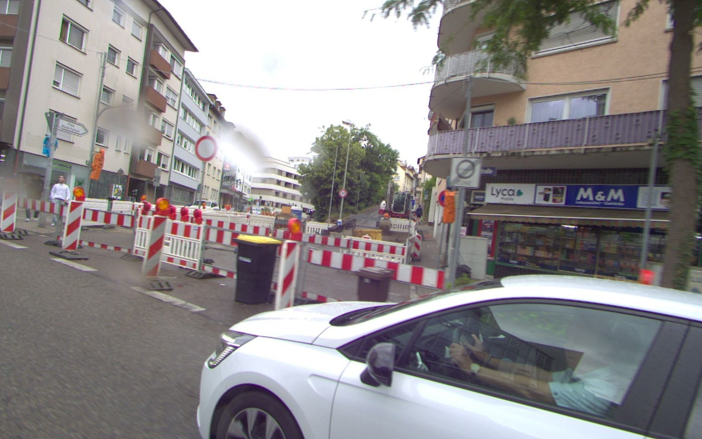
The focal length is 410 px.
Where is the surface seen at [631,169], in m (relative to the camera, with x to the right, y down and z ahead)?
(8.27, -1.41, 12.43)

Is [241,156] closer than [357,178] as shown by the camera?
No

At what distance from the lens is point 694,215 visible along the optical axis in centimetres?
595

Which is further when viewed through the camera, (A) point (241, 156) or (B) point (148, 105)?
(A) point (241, 156)

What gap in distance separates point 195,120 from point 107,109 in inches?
899

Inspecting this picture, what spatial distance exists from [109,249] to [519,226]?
1278 cm

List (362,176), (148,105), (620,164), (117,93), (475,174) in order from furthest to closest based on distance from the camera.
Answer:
1. (362,176)
2. (148,105)
3. (117,93)
4. (620,164)
5. (475,174)

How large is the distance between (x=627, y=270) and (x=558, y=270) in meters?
2.55

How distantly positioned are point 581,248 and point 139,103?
32.8 m

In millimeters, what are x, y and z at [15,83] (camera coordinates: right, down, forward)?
(-18747, -7326, 22377)

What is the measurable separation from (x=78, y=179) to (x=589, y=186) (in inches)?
1252

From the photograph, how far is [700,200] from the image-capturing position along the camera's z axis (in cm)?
599

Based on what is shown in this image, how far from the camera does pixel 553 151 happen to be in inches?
497

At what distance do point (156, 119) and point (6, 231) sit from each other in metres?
28.5

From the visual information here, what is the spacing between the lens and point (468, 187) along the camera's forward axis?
8151mm

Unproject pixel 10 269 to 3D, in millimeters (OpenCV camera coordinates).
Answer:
(-5761, 812, 6754)

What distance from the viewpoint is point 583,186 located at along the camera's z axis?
13169 mm

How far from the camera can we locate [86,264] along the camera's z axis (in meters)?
8.28

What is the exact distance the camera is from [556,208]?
13.7m

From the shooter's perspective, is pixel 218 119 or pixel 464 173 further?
pixel 218 119

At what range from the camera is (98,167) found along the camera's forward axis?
1556 centimetres

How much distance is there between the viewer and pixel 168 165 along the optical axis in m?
39.4

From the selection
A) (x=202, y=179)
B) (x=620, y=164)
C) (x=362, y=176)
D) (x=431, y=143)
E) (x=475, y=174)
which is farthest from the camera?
(x=202, y=179)
